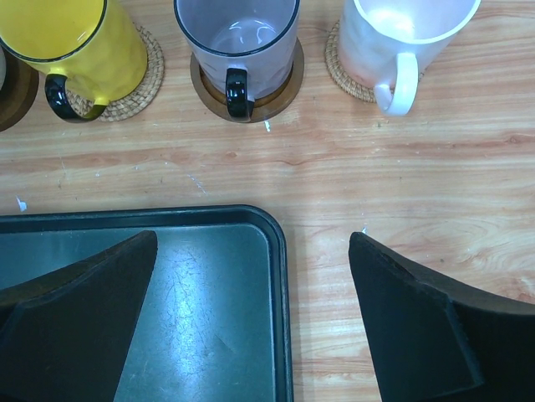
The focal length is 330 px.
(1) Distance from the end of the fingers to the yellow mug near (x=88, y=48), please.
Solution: 19.7 cm.
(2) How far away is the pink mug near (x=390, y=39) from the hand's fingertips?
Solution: 17.1 cm.
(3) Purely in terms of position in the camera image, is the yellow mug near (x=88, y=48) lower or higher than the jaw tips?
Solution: Higher.
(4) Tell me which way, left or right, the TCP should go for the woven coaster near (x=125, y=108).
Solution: Left.
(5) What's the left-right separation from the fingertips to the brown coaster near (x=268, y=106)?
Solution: Right by 1.0 cm.
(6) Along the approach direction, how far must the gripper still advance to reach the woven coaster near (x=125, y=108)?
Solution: 19.0 cm.
